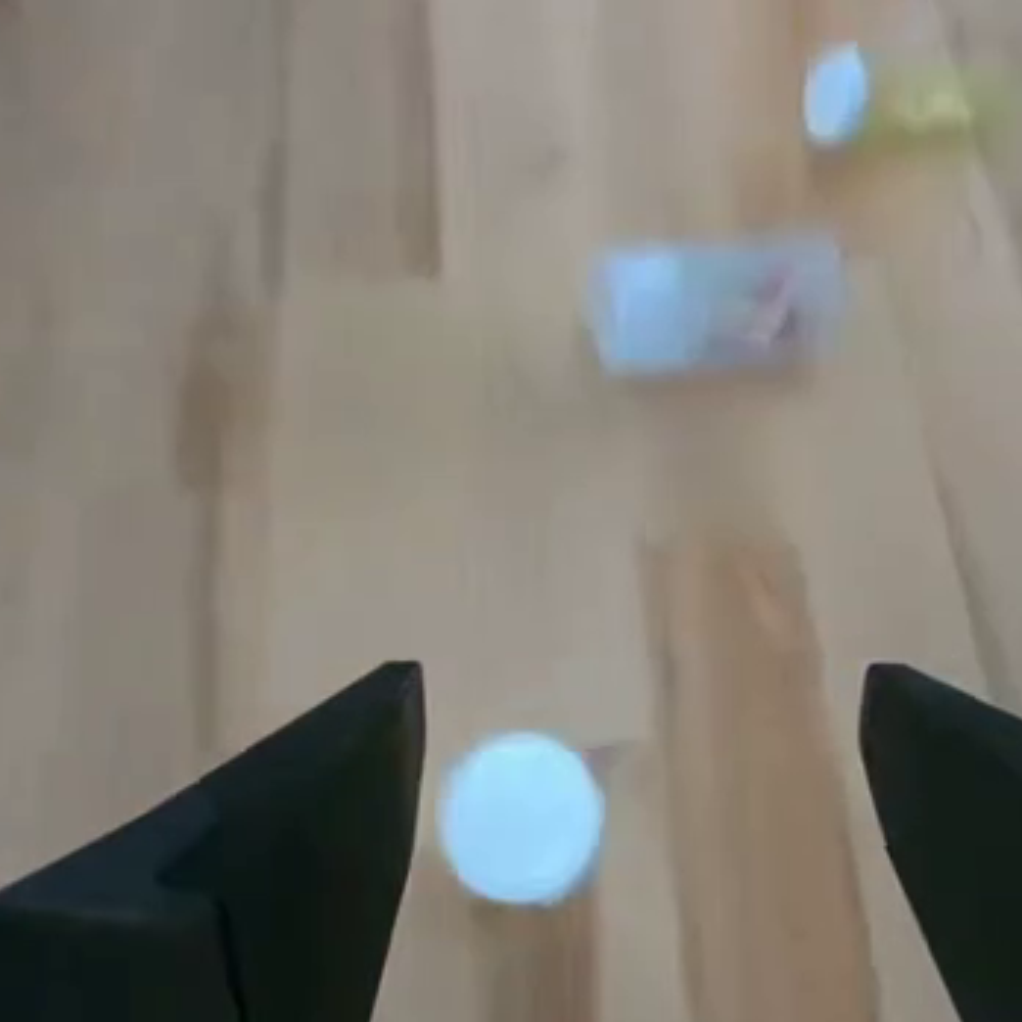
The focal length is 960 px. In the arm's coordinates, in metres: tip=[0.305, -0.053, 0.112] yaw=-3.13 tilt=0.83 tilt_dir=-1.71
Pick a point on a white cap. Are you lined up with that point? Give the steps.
White cap: at (524, 803)
Where the gripper would land, going straight down: (576, 794)
Error right in the image ≈ -0.009 m
Error up in the image ≈ -0.002 m
Image right, in the arm's axes = (cos(yaw), sin(yaw)) = (cos(-3.13), sin(-3.13)) = (-1.000, -0.012)
Image up, in the arm's axes = (-sin(yaw), cos(yaw)) = (0.012, -1.000)
Move = error right * image right + error up * image up = -0.009 * (-1.000, -0.012) + (-0.002) * (0.012, -1.000) = (0.009, 0.002) m
Target = tip + move = (0.305, -0.053) + (0.009, 0.002) = (0.314, -0.051) m
Length of the move = sqrt(0.009^2 + 0.002^2) = 0.009 m
Lined up (within 0.02 m)? 0.009 < 0.02, so yes
